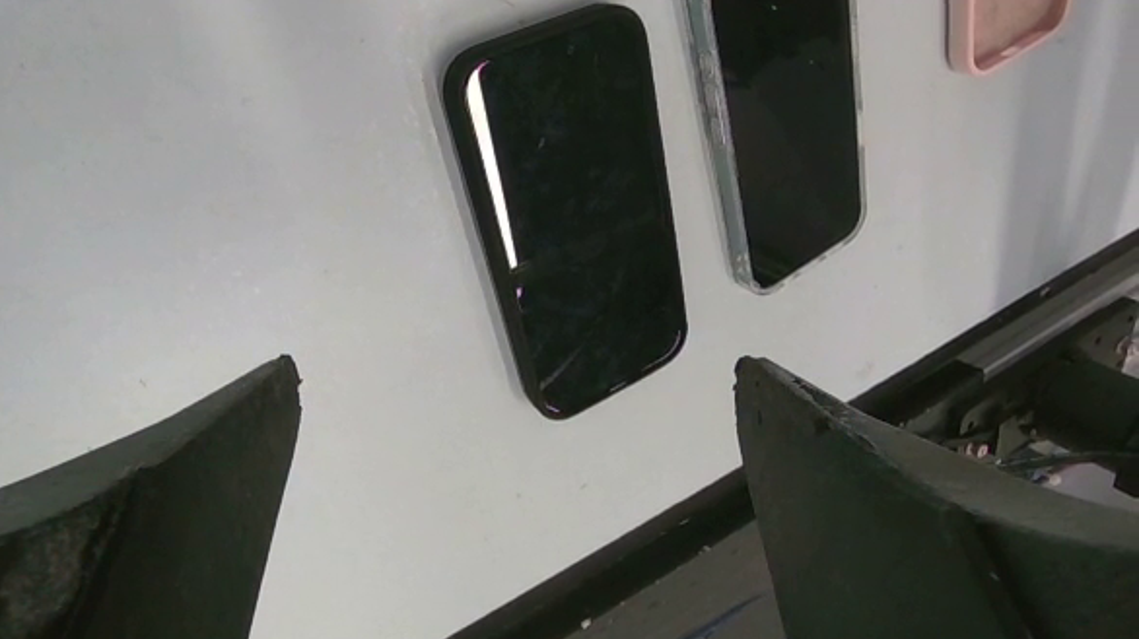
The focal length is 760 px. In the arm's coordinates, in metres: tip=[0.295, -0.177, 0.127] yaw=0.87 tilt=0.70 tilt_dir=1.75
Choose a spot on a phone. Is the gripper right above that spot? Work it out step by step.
Phone: at (549, 103)
Going straight down, the gripper lands at: (345, 230)
Offset right in the picture ≈ 0.070 m
Offset up in the picture ≈ 0.037 m
Picture right, in the arm's axes = (cos(yaw), sin(yaw)) = (cos(0.87), sin(0.87)) = (0.645, 0.764)
Picture up, in the arm's axes = (-sin(yaw), cos(yaw)) = (-0.764, 0.645)
Move = offset right × picture right + offset up × picture up = 0.070 × (0.645, 0.764) + 0.037 × (-0.764, 0.645) = (0.017, 0.077) m
Goal = tip + move = (0.295, -0.177) + (0.017, 0.077) = (0.312, -0.100) m
Length of the move = √(0.017² + 0.077²) = 0.079 m
Lined up (within 0.02 m)? 0.079 ≥ 0.02, so no
